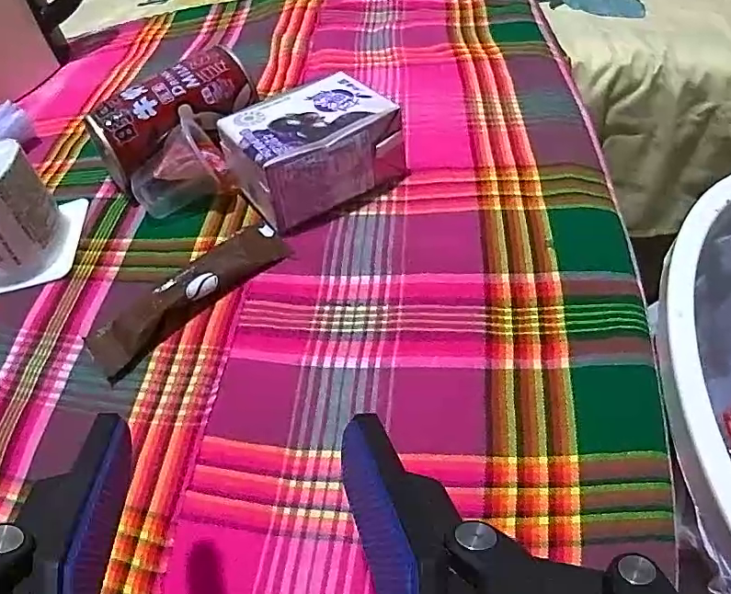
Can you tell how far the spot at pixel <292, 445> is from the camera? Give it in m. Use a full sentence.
Looking through the camera, the spot at pixel <292, 445> is about 0.182 metres away.

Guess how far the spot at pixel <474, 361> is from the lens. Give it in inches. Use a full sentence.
The distance from the camera to the spot at pixel <474, 361> is 7.7 inches.

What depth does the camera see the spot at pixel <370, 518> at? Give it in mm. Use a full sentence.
Along the camera's viewing axis, the spot at pixel <370, 518> is 98 millimetres out.

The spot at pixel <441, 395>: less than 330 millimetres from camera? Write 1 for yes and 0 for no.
1

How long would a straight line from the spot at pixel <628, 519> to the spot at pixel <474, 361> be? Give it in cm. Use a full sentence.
The spot at pixel <628, 519> and the spot at pixel <474, 361> sit about 7.7 centimetres from each other.

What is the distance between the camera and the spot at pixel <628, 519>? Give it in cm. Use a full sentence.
The distance from the camera to the spot at pixel <628, 519> is 15.3 centimetres.

